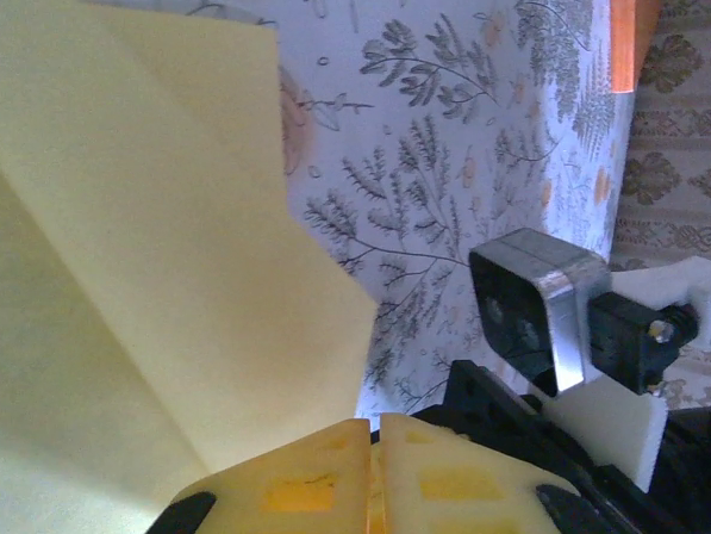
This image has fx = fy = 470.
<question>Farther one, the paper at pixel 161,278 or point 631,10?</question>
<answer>point 631,10</answer>
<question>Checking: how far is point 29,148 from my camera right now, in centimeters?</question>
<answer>7.7 centimeters</answer>
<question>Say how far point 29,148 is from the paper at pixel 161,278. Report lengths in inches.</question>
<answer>1.3 inches</answer>
